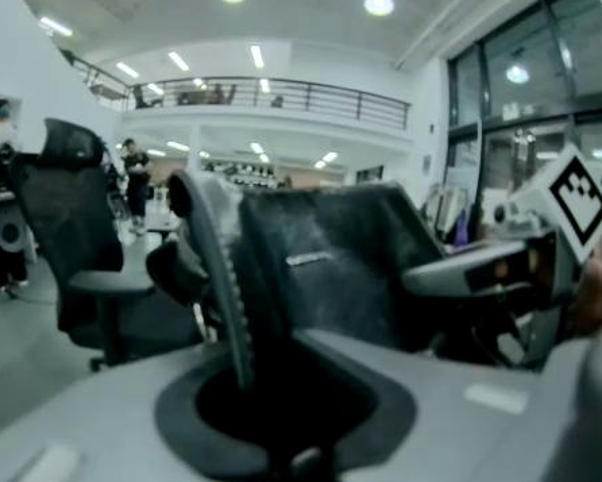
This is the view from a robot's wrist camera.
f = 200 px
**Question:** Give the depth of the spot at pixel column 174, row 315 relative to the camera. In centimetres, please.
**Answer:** Around 65.2 centimetres.

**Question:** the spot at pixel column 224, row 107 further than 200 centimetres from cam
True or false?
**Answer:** True.

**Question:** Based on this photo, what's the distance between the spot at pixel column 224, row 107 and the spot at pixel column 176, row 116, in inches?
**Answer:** Around 45.9 inches.

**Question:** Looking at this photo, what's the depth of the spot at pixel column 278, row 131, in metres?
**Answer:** Around 4.071 metres.

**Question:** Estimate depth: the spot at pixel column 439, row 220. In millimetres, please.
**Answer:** Around 3754 millimetres.

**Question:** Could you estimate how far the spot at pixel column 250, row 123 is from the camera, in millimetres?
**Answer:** Around 3852 millimetres.

